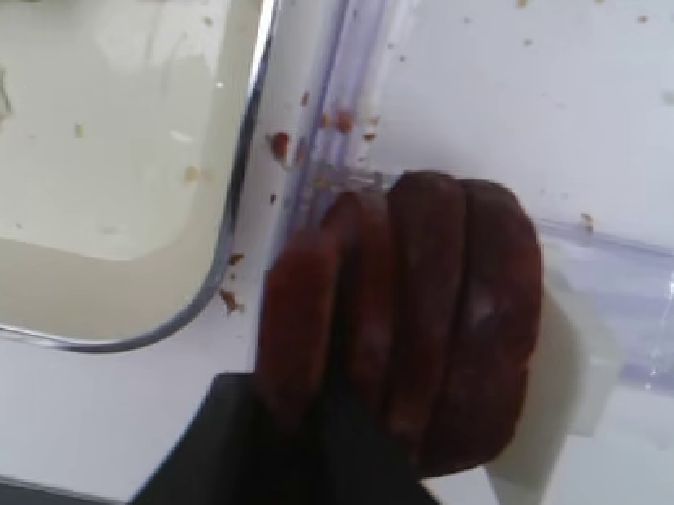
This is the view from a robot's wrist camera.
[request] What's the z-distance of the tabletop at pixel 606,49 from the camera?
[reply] 0.165 meters
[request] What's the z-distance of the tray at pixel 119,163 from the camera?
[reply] 0.172 meters
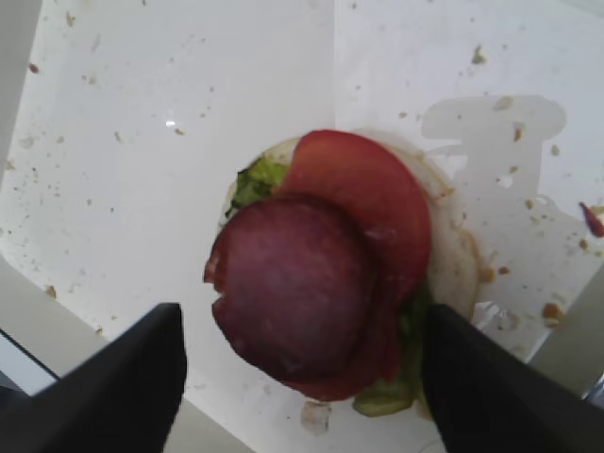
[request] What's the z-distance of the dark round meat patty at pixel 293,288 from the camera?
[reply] 0.131 meters
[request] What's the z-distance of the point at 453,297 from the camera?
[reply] 0.138 meters
